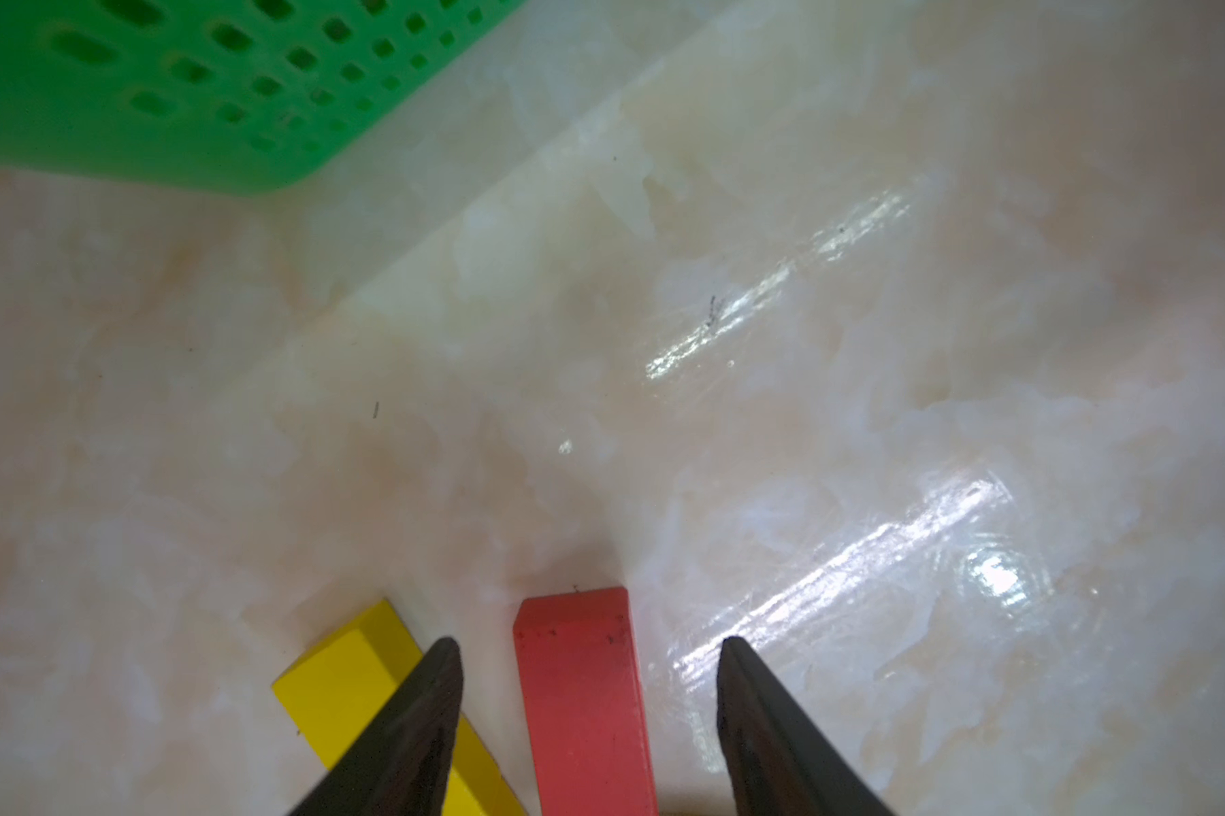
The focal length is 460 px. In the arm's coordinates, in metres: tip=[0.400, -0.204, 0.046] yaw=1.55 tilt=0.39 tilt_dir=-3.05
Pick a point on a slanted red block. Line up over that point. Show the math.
Slanted red block: pixel (576, 655)
Spot straight below the gripper: (598, 605)
Gap right in the image ≈ -0.006 m
Gap up in the image ≈ -0.011 m
Image right, in the arm's axes = (cos(yaw), sin(yaw)) = (cos(1.55), sin(1.55)) = (0.021, 1.000)
Image up, in the arm's axes = (-sin(yaw), cos(yaw)) = (-1.000, 0.021)
Move = gap right × image right + gap up × image up = -0.006 × (0.021, 1.000) + (-0.011) × (-1.000, 0.021) = (0.011, -0.006) m
Goal = tip + move = (0.400, -0.204) + (0.011, -0.006) = (0.411, -0.210) m
Length of the move = √(0.011² + (-0.006)²) = 0.013 m
Already lined up (within 0.02 m)? 0.013 < 0.02, so yes
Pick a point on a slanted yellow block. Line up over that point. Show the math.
Slanted yellow block: pixel (340, 681)
Spot straight below the gripper: (598, 605)
Gap right in the image ≈ -0.067 m
Gap up in the image ≈ -0.018 m
Image right, in the arm's axes = (cos(yaw), sin(yaw)) = (cos(1.55), sin(1.55)) = (0.021, 1.000)
Image up, in the arm's axes = (-sin(yaw), cos(yaw)) = (-1.000, 0.021)
Move = gap right × image right + gap up × image up = -0.067 × (0.021, 1.000) + (-0.018) × (-1.000, 0.021) = (0.017, -0.067) m
Goal = tip + move = (0.400, -0.204) + (0.017, -0.067) = (0.417, -0.271) m
Length of the move = √(0.017² + (-0.067)²) = 0.069 m
Already lined up (within 0.02 m)? 0.069 ≥ 0.02, so no
